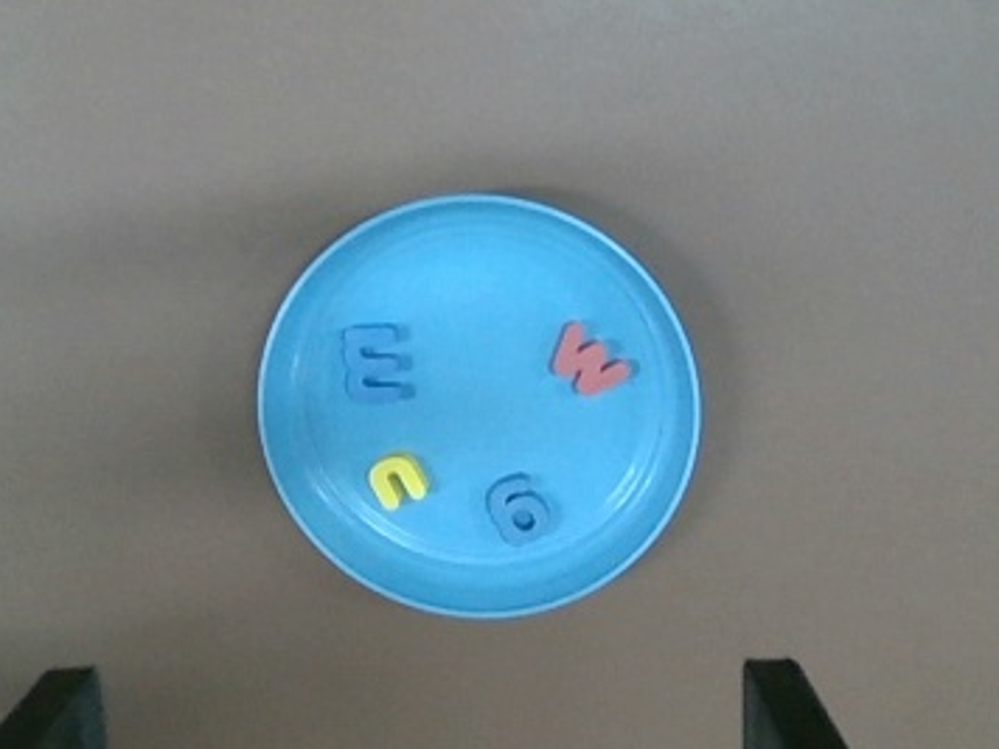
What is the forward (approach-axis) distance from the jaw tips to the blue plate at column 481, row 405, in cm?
Close to 33.8 centimetres.
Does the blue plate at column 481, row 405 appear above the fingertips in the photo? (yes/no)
Yes.
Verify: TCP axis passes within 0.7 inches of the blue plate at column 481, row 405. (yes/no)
no
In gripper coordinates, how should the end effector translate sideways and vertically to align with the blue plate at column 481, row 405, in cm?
Move 0.7 centimetres to the right and 3.6 centimetres down.
